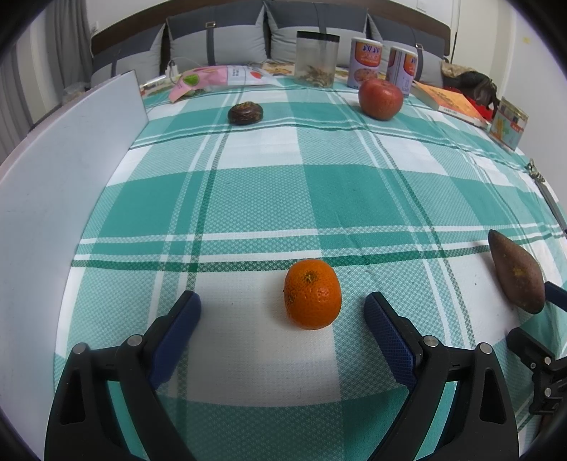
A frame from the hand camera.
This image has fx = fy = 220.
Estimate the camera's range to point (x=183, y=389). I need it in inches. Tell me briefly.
3.2 inches.
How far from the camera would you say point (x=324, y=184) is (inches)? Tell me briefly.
About 6.8 inches.
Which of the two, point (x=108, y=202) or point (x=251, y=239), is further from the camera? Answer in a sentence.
That would be point (x=108, y=202).
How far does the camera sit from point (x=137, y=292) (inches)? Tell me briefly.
About 4.5 inches.
